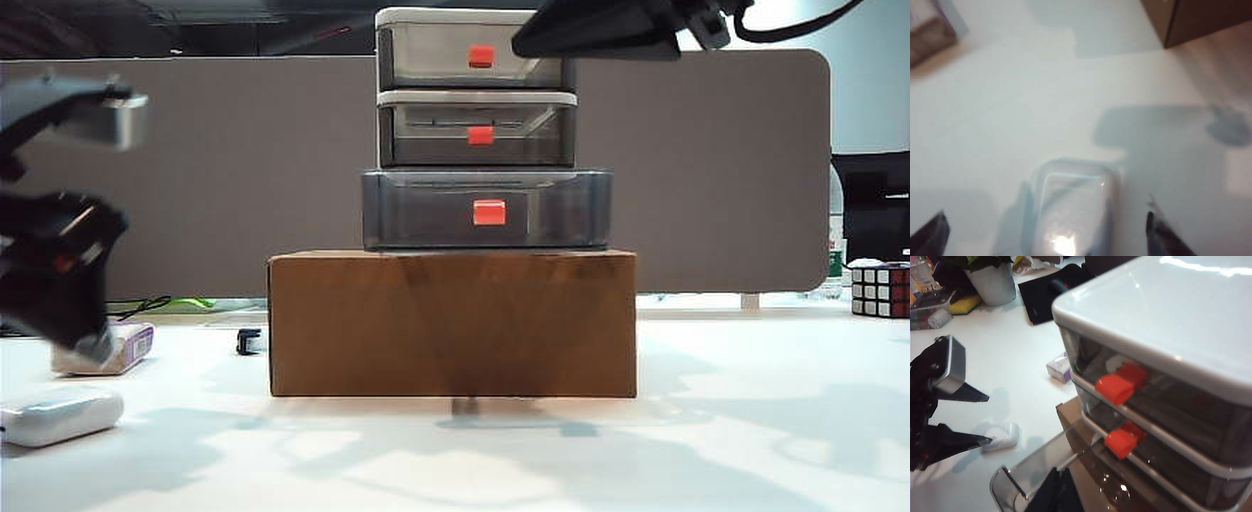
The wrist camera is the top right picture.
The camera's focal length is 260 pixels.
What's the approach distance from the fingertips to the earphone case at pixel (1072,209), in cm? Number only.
3.0
